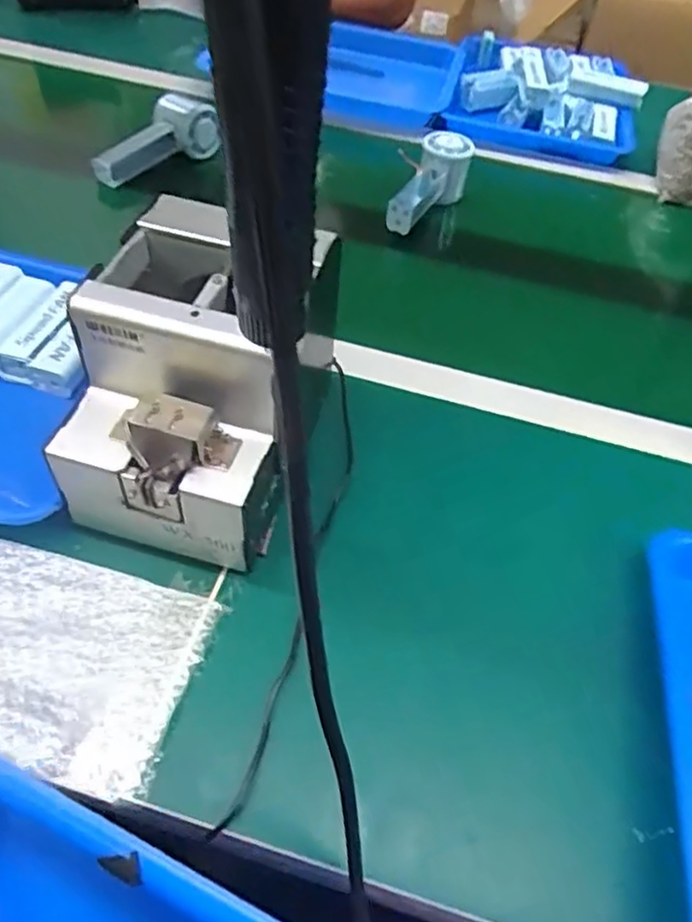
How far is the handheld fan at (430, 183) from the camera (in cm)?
74.4
